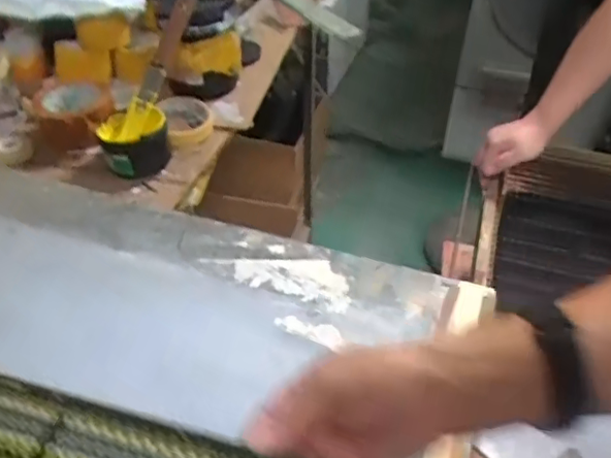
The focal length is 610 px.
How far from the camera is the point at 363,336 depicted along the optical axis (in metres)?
0.590

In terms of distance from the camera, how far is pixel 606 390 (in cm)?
36.6

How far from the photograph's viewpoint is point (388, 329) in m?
0.597

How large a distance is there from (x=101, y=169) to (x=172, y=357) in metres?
0.353

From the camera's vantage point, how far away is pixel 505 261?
0.986 metres

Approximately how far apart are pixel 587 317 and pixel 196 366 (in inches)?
13.92

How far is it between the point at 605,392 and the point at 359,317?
0.266m

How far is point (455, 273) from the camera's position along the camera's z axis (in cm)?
123.7

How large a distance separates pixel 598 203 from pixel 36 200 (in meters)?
0.774

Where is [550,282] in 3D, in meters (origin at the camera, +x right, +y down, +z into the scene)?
(0.403, 0.087, 1.010)

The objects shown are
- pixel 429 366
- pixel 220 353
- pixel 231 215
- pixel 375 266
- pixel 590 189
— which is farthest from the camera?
pixel 231 215

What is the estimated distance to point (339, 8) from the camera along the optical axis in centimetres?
248.7

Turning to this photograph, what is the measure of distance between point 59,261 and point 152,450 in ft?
1.057

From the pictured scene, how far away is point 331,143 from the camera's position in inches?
91.42

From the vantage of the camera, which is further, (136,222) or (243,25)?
(243,25)

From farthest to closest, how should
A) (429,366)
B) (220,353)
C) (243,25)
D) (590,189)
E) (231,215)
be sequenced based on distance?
1. (231,215)
2. (243,25)
3. (590,189)
4. (220,353)
5. (429,366)

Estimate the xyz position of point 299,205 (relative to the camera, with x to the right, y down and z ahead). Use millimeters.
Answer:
(-14, -59, 1550)

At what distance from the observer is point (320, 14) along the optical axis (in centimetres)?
115.5

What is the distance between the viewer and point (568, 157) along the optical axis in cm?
93.9

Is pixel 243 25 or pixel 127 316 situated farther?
pixel 243 25

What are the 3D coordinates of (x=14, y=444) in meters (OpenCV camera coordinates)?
(-0.187, 0.138, 0.395)

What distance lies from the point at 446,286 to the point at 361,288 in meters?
0.090

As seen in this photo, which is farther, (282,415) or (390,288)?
(390,288)
